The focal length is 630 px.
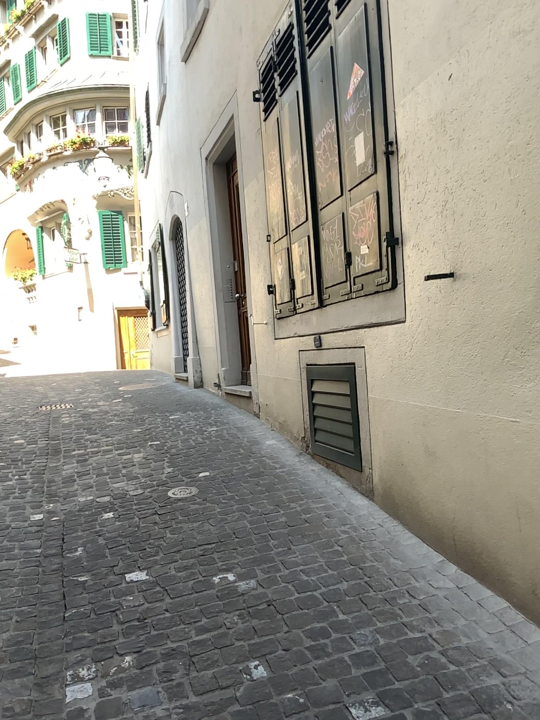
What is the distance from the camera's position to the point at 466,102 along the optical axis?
2.34 meters

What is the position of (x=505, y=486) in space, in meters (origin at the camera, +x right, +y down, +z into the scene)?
(0.88, 0.47, 2.34)

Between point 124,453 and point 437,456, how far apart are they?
2.86 metres

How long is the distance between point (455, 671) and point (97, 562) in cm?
173

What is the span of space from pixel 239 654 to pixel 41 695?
2.18 ft

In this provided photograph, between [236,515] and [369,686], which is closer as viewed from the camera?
[369,686]

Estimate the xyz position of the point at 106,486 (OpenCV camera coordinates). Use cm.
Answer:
(-107, 83, 415)

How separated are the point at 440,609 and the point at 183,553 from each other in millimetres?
1251

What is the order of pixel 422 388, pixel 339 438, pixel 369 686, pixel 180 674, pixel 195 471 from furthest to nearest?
pixel 195 471, pixel 339 438, pixel 422 388, pixel 180 674, pixel 369 686

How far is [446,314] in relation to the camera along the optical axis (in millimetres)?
2625

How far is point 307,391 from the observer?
14.6 ft

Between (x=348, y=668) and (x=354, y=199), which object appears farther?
(x=354, y=199)

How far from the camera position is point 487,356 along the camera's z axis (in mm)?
2375

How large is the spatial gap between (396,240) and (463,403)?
2.95 ft

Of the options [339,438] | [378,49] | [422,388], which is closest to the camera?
[422,388]

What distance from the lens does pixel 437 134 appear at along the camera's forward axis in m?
2.56

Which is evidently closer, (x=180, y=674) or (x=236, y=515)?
(x=180, y=674)

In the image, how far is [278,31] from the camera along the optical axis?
15.2 ft

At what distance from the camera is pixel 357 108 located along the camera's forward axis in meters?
3.31

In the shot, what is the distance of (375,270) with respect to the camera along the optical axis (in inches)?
129

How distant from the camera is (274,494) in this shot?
3.78m

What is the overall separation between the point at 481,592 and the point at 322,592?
0.63 metres

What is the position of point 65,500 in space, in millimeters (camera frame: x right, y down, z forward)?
(-1263, 869, 3900)
